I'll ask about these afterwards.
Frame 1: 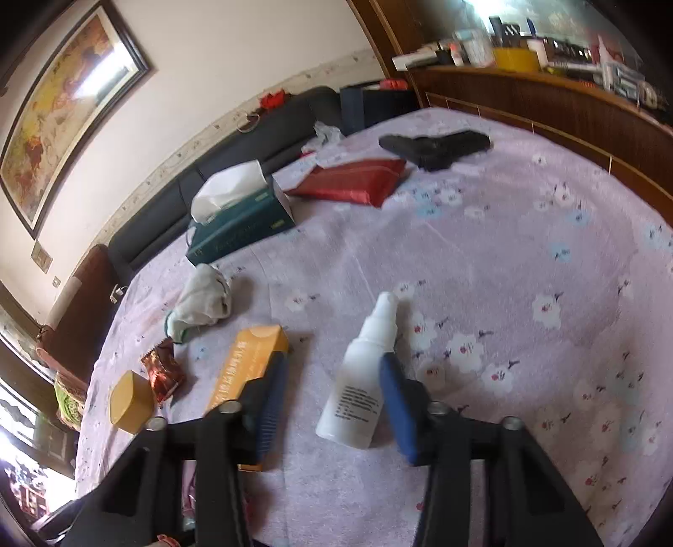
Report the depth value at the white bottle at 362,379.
13.2 cm
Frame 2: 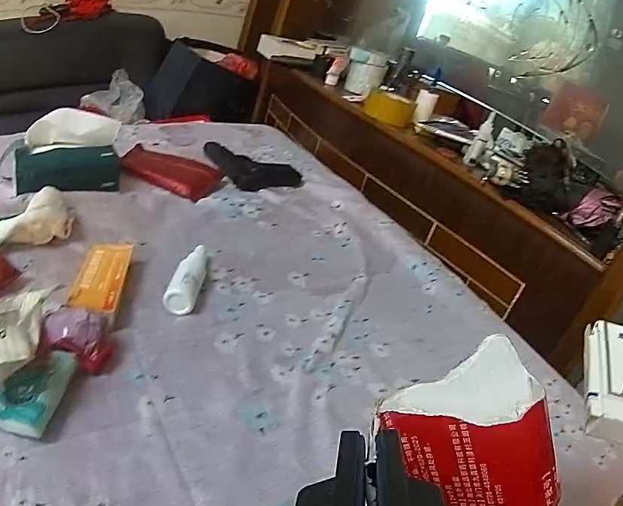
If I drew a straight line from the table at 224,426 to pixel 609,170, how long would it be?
78.4 cm
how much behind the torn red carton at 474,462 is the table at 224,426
21.9 cm
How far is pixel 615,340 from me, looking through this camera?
16.3 cm
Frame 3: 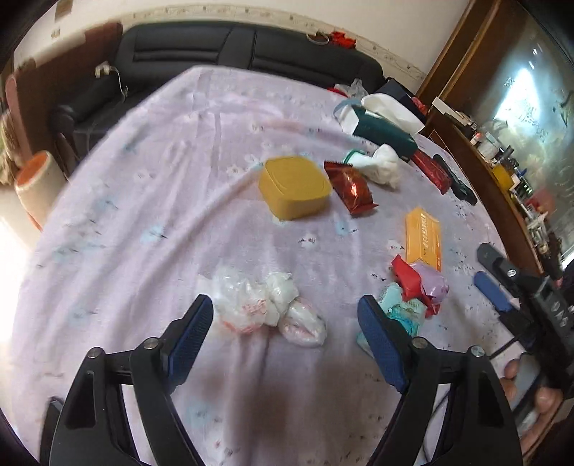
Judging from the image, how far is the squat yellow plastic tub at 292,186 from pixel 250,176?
5.8 cm
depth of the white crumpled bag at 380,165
27.9 cm
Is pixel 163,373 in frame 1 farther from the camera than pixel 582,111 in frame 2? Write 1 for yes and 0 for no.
0
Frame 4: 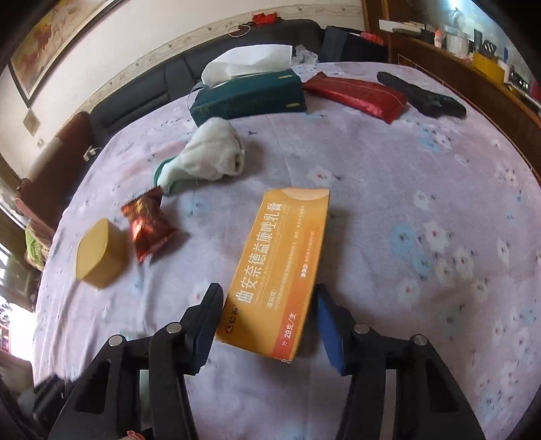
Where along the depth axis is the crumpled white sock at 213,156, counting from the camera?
16.9 cm
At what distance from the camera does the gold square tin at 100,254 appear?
15.4 cm
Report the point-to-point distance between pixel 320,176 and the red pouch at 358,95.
16.5 cm
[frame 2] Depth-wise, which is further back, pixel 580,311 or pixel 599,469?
pixel 580,311
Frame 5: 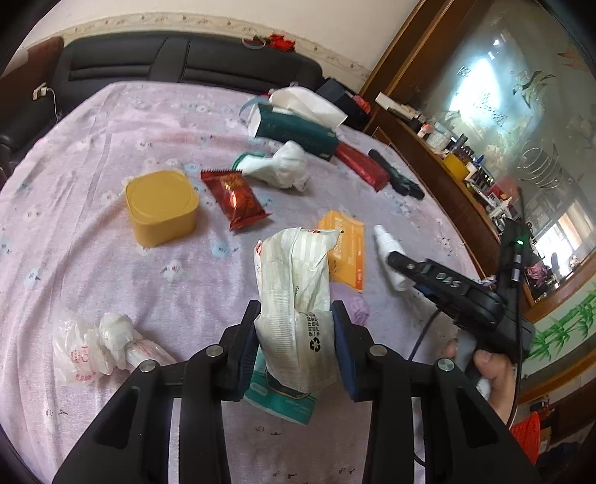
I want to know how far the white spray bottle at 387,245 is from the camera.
27.4 cm
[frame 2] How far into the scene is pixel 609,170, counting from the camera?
72.0 cm
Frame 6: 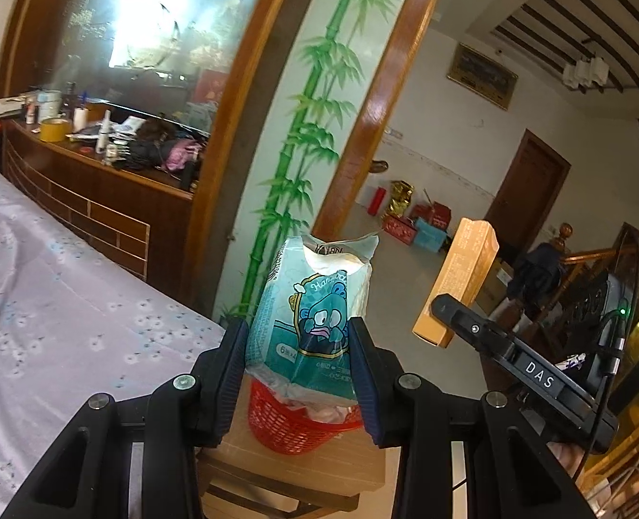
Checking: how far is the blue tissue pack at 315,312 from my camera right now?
13.1 cm
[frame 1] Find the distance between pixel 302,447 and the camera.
14.0 cm
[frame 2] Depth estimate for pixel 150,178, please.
63.2 cm
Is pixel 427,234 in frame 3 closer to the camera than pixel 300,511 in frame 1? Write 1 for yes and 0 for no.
0
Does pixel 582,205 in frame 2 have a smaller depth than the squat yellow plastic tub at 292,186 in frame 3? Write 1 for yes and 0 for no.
0
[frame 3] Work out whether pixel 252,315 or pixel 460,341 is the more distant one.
pixel 460,341
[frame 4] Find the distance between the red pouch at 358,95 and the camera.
21.6 cm
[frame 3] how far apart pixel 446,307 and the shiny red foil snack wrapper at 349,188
20.8 cm
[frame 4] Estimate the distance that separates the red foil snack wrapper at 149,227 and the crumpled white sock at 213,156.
8.4 cm
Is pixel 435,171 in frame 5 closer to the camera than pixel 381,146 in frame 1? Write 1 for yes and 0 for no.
0
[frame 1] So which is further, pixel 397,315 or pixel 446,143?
pixel 446,143
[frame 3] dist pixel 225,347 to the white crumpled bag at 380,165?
28.9 cm
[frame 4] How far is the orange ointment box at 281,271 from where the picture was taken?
11.3 cm
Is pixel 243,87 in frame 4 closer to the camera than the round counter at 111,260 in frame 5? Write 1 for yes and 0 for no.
0
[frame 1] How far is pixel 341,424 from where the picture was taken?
12.0 cm
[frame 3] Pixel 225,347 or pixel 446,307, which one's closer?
pixel 225,347
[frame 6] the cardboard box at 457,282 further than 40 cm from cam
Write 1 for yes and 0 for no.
0
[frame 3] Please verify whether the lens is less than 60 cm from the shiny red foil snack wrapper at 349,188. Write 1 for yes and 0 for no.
1
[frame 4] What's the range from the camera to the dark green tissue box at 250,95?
21.2 cm
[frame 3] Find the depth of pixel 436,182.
39.7 cm
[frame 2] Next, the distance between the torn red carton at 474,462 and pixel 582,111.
86.3 cm
